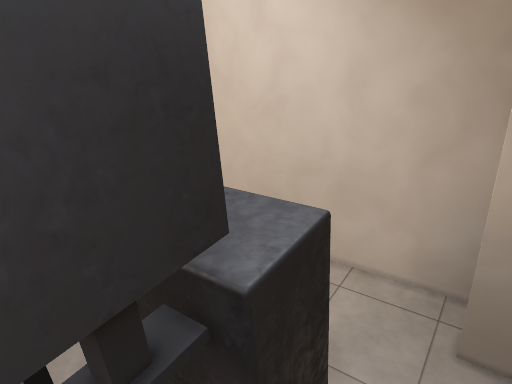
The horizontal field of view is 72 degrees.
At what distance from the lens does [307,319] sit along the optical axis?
969mm

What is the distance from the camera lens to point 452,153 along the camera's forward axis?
1551 millimetres

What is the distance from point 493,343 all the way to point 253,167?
149.5cm

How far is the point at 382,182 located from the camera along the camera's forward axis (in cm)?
179.0

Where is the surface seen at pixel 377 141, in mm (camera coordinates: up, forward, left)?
(248, 1726, -596)

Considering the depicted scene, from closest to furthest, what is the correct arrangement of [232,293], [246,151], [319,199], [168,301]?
1. [232,293]
2. [168,301]
3. [319,199]
4. [246,151]

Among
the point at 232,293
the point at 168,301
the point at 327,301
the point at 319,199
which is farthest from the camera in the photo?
the point at 319,199

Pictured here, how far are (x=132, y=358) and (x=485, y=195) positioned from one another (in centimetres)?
155.2

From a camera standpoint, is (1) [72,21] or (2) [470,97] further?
(2) [470,97]

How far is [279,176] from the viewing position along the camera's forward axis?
216.3 centimetres

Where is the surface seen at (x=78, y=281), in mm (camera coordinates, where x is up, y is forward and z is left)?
(-121, 475, 240)

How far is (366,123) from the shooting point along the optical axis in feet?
5.656

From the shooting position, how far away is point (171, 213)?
23.26 inches

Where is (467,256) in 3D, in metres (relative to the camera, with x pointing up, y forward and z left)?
(-0.308, 1.680, -1.011)

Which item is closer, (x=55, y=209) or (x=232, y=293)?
(x=55, y=209)

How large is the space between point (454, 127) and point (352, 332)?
1.027 meters

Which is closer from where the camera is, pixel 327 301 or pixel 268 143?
pixel 327 301

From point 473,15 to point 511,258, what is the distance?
0.907m

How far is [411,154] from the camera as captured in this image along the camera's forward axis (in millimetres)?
1654

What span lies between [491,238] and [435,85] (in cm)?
67.0

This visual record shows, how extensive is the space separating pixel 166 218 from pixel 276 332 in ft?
1.381

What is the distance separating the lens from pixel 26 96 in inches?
15.12

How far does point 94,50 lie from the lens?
17.13 inches
